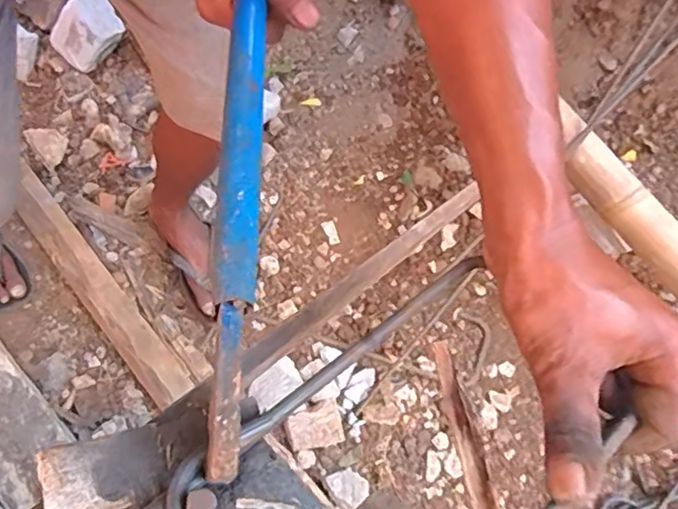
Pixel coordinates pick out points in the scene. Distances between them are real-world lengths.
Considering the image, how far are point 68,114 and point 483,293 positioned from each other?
0.897 metres

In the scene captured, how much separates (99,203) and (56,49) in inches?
15.02

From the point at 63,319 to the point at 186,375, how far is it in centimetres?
26.3

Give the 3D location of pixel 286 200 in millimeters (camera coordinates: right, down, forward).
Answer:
(-106, -105, 1149)

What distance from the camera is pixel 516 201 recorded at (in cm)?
32.6

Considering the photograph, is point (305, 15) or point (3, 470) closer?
point (305, 15)

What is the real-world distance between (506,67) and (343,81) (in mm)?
888

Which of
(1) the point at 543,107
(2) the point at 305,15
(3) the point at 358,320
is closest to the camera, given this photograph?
(1) the point at 543,107

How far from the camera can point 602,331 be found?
31.8 cm

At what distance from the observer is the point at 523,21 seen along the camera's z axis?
31.1 centimetres

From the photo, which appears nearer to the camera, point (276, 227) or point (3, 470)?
point (3, 470)

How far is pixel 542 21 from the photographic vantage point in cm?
31.4

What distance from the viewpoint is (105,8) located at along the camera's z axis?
3.913 ft

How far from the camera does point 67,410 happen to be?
3.127 ft

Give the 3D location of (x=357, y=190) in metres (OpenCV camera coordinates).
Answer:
(0.031, -0.124, 1.154)

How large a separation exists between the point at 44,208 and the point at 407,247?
761 mm

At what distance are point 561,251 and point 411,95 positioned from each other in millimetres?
867

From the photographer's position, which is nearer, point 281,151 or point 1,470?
point 1,470

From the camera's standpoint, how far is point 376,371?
1.040 m

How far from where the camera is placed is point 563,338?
0.318 meters

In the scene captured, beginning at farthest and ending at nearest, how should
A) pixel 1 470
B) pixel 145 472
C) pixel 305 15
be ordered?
pixel 1 470
pixel 305 15
pixel 145 472

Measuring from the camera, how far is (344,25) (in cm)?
116.6

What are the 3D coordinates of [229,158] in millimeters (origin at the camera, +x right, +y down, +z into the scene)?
(-55, -48, 290)
